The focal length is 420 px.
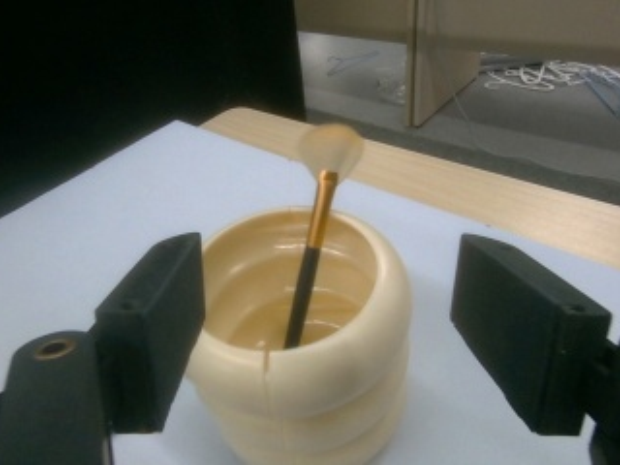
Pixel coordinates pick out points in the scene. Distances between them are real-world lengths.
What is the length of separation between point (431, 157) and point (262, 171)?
0.566 feet

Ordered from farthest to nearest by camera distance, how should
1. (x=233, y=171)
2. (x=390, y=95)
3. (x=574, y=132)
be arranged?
(x=390, y=95) → (x=574, y=132) → (x=233, y=171)

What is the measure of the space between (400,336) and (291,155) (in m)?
0.33

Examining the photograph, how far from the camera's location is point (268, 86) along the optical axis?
4.044 feet

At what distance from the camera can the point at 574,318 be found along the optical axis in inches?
2.70

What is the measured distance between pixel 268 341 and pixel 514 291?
0.17 metres

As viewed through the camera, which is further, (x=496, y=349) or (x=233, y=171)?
(x=233, y=171)

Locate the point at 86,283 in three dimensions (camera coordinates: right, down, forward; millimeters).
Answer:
(-175, 40, 320)

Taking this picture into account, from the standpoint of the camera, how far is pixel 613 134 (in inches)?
61.13

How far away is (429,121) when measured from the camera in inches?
70.47

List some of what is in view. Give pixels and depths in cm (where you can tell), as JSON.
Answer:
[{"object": "fan brush", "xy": [316, 254]}, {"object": "holder", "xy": [307, 388], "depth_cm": 14.0}]

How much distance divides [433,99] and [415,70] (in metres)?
0.23

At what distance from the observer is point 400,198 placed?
35.7cm

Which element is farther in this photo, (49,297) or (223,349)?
(49,297)

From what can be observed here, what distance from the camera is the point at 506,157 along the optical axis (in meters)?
1.53

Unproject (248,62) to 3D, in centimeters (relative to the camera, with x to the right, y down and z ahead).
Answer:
(-17.0, -46.9, 115.6)

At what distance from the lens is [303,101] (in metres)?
1.34

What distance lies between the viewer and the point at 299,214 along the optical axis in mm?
202
